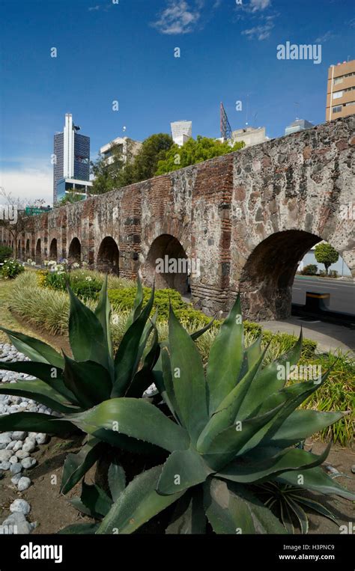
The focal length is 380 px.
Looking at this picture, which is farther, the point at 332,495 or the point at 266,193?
the point at 266,193

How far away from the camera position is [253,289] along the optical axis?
7906 millimetres

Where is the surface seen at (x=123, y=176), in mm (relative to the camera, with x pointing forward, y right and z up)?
(33281, -4753, 9505)

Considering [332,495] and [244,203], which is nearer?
[332,495]

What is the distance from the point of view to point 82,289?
890 centimetres

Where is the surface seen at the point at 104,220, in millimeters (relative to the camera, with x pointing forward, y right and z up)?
(14016, -2692, 2402)

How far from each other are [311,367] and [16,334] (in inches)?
115

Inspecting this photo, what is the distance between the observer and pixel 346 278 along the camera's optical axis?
27984mm

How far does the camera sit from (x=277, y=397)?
191 centimetres

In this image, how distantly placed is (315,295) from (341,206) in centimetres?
526

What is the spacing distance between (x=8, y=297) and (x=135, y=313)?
7.90 metres

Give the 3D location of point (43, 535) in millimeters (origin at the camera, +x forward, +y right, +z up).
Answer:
(1876, -663, -1234)

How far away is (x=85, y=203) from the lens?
1580 centimetres

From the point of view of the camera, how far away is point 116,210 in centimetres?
1305

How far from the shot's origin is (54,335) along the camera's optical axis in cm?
653

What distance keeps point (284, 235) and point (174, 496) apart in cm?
593

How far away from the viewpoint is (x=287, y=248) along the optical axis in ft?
25.2

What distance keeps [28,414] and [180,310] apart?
4503mm

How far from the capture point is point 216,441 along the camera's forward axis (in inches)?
67.6

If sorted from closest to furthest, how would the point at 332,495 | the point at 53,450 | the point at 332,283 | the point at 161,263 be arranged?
the point at 332,495
the point at 53,450
the point at 161,263
the point at 332,283

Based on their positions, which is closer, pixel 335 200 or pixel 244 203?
pixel 335 200

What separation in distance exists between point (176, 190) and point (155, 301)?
3738mm

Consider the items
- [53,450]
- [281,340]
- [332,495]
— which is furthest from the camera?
[281,340]
